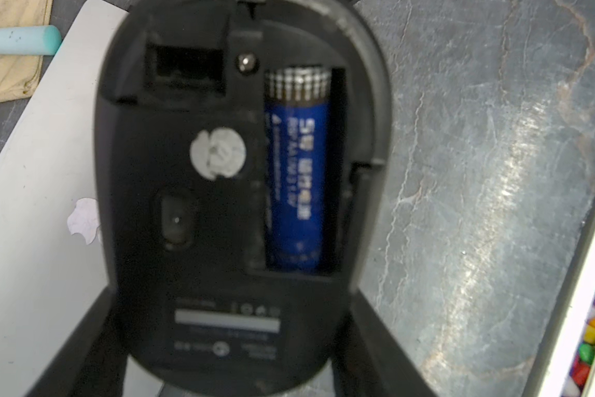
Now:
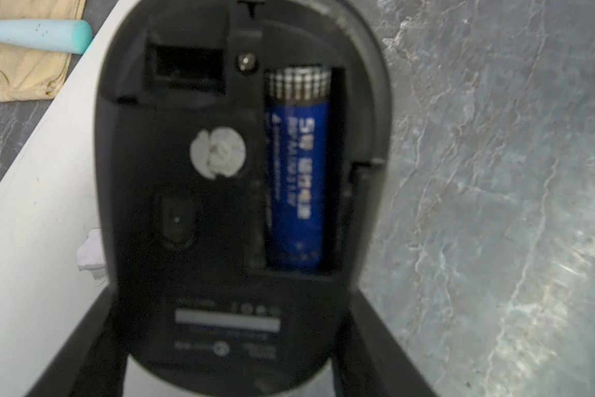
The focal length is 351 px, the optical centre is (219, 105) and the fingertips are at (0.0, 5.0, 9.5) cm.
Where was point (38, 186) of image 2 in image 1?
[25, 172]
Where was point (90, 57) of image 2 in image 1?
[62, 58]
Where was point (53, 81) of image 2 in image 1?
[29, 81]
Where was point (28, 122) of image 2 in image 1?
[8, 121]
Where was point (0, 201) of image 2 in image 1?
out of view
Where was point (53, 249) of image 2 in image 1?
[46, 223]
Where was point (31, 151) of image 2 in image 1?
[15, 144]
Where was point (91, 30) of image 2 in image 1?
[60, 34]
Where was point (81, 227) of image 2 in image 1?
[69, 198]
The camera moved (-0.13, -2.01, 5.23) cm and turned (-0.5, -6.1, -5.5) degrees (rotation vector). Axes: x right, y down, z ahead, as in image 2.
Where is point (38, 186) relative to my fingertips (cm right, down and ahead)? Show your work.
In image 1: (25, 172)
Lens distortion: small
Corrected for the turn = (25, 172) rotated by (0.5, 6.1, 5.5) degrees = (66, 149)
Disparity in y = 149 − 186 = -37 px
Pixels from centre = 149 − 105 = 44 px
Depth = (focal length × move down − pixels from centre × move ahead) / disparity = (351 × (-2.01) − 44 × 5.23) / (-37) = (-705.51 − 230.12) / (-37) = -935.63 / (-37) = 25.3 cm
Right of the camera ≈ -13.1 cm
Down from the camera ≈ 5.5 cm
From the fingertips = (right, down, depth) − fingertips = (-13.1, 5.5, 25.3) − (0.0, 5.0, 9.5) = (-13.1, 0.5, 15.8) cm
Would closing now pinch that exact spot? no
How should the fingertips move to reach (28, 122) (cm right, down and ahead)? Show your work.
In image 1: (8, 121)
Lens distortion: small
Corrected for the turn = (8, 121) rotated by (0.5, 6.1, 5.5) degrees = (56, 100)
Disparity in x = 56 − 28 = 28 px
Pixels from centre = 56 − 219 = -163 px
Depth = (focal length × move right − pixels from centre × move ahead) / disparity = (351 × (-0.13) − (-163) × 5.23) / 28 = (-45.63 − (-852.49)) / 28 = 806.86 / 28 = 28.8 cm
Right of the camera = (x − centre x) × depth / focal length = (28 − 219) × 28.8 / 351 = -15.7 cm
Down from the camera = (y − centre y) × depth / focal length = (122 − 105) × 28.8 / 351 = 1.4 cm
From the fingertips = (right, down, depth) − fingertips = (-15.7, 1.4, 28.8) − (0.0, 5.0, 9.5) = (-15.7, -3.6, 19.3) cm
Would closing now pinch that exact spot? no
